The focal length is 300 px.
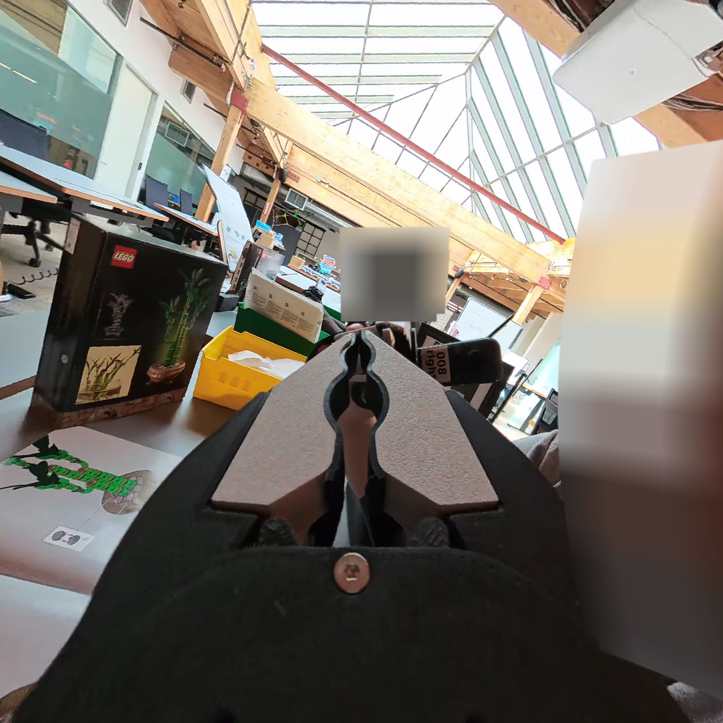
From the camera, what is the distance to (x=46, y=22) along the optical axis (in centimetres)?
351.7

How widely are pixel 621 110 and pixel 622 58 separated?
0.35 metres

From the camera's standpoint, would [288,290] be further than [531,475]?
Yes

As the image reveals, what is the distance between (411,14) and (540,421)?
6419 millimetres

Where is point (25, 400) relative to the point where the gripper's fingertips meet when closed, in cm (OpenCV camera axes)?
(-45.1, 6.7, 25.5)

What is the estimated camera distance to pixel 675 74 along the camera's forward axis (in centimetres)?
147.2

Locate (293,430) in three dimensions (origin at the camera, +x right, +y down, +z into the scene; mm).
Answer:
(-18, 19, 82)

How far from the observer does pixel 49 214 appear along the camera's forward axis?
195.0cm

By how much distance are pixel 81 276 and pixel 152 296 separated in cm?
7.7

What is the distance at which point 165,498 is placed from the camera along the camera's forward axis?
0.07 m

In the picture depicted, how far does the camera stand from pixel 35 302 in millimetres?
2031

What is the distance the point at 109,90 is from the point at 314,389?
715.1cm

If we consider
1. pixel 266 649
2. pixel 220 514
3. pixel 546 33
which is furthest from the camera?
pixel 546 33

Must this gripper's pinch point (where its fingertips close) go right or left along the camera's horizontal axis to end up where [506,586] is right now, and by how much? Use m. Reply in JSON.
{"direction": "right", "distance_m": 0.024}

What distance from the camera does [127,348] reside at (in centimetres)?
41.9

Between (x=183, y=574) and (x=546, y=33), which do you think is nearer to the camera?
(x=183, y=574)

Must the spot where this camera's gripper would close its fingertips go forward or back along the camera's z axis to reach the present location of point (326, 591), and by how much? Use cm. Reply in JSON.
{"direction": "back", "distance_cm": 10.5}

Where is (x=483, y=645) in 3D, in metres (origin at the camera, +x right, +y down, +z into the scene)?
(0.017, 0.040, 0.042)

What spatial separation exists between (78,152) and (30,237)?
3296 mm

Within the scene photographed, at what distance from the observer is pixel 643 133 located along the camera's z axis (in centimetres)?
397.6

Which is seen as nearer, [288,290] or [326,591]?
[326,591]

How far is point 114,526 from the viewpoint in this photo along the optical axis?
0.32 m

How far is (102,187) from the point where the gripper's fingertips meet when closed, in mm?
3547

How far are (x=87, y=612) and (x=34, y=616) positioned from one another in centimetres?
31.4

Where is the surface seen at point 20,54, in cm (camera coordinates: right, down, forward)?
(-383.7, -345.2, 341.0)

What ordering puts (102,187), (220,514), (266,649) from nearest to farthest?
(266,649), (220,514), (102,187)

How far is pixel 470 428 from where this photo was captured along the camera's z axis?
0.08 meters
